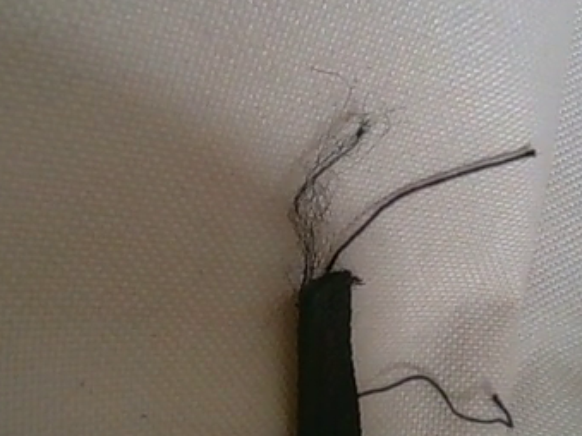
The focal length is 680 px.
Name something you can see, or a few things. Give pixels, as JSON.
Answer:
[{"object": "black cord", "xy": [328, 359]}]

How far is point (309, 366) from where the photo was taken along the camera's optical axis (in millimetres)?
84

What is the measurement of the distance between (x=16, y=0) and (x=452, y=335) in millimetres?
67

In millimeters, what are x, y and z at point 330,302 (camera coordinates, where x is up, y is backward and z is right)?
(-11, -84, 5)

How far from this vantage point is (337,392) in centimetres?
8.5

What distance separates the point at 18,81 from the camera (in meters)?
0.066

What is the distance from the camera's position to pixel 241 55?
76 millimetres

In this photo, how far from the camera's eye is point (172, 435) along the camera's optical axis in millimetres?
77

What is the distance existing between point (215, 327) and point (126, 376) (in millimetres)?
11

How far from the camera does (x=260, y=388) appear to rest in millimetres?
83

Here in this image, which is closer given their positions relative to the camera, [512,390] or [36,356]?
[36,356]

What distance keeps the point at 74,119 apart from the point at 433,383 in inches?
2.29

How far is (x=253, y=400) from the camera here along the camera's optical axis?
3.24 inches

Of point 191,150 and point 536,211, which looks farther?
point 536,211

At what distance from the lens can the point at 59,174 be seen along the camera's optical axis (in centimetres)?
6.9

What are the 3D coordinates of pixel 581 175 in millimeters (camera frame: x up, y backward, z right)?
(7, -107, 47)
